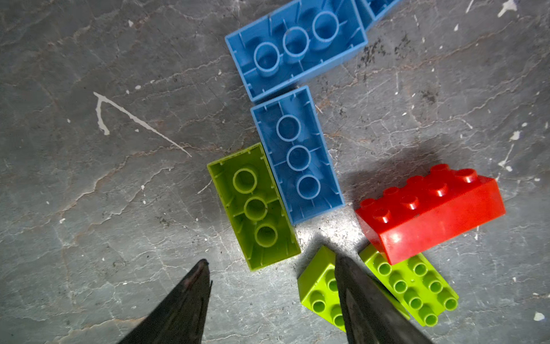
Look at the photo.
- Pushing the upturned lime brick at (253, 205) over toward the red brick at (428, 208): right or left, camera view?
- Right.
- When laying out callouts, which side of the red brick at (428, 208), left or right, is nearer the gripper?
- Left.
